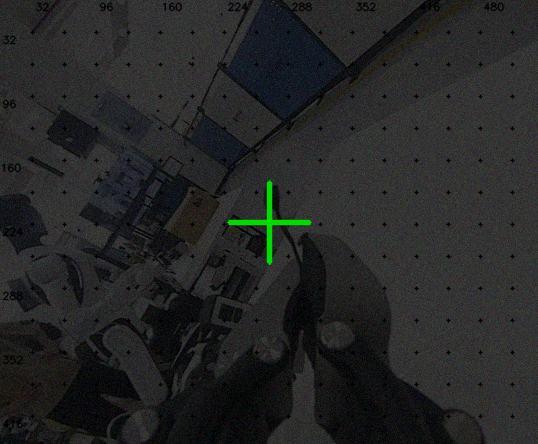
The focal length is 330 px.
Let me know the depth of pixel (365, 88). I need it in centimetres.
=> approximately 268 centimeters
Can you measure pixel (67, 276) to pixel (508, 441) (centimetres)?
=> approximately 156 centimeters
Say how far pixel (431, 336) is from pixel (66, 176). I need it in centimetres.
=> approximately 510 centimeters
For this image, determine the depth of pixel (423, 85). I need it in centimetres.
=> approximately 192 centimeters
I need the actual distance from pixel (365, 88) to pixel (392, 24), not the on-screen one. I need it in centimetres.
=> approximately 46 centimeters
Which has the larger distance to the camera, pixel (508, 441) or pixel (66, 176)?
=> pixel (66, 176)
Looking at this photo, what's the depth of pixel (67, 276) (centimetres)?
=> approximately 143 centimeters
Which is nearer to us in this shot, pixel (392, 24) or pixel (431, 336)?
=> pixel (431, 336)
